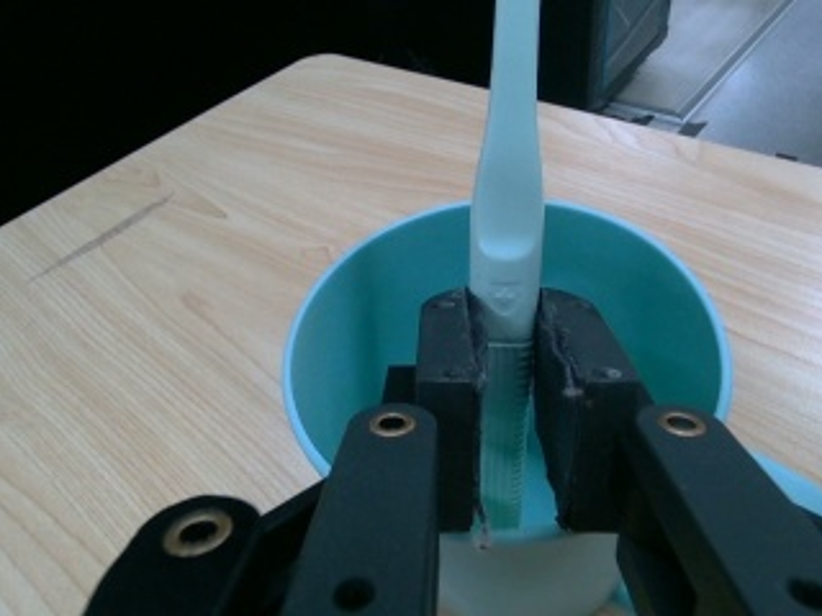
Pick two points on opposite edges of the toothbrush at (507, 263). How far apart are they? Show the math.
True size ≈ 1.2 cm
Edges: (472, 262), (541, 265)
Apparent size = √((541 - 472)² + (265 - 262)²) = 69 px
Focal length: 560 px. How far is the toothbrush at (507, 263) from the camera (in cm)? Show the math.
Distance from the camera = focal length × true size / apparent size = 560 × 1.2 / 69 = 9.7 cm
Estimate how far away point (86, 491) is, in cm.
21.0
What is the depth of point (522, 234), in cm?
9.3
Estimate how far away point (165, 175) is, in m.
0.36
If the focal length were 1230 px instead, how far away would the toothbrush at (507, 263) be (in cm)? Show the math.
Distance from the camera = focal length × true size / apparent size = 1230 × 1.2 / 69 = 21.4 cm
